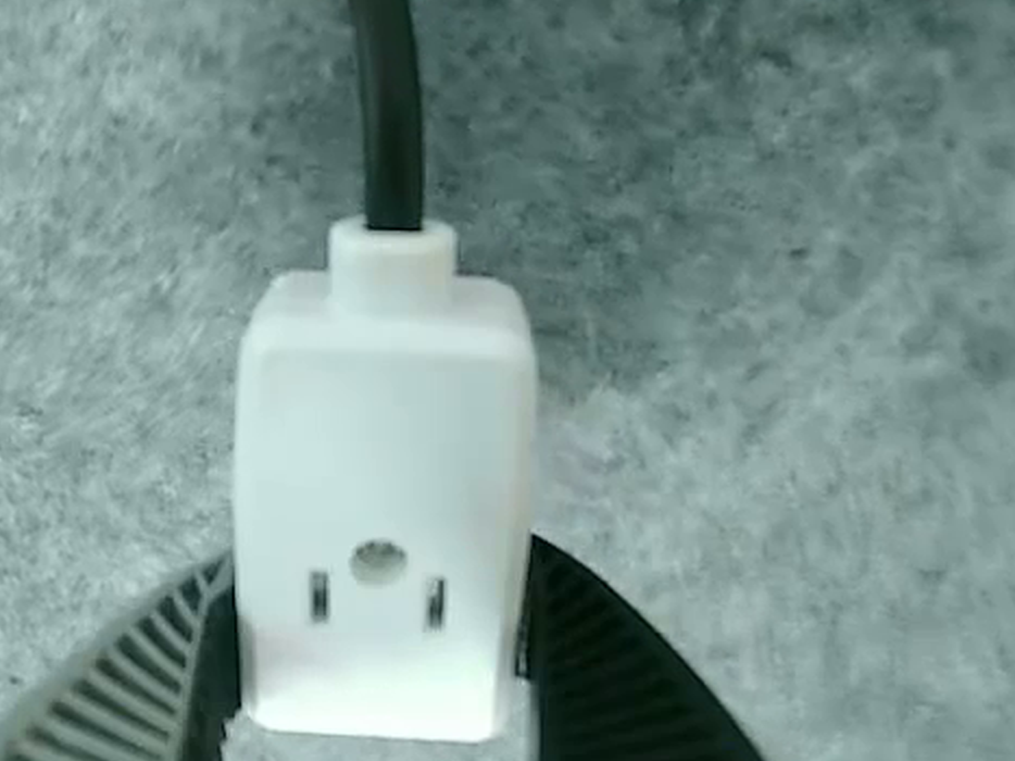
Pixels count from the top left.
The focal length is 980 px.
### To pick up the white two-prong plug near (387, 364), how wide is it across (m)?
0.031 m or so.

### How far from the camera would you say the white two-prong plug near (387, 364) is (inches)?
I'd estimate 4.0 in.

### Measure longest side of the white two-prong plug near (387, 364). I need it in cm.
Around 5.8 cm long.

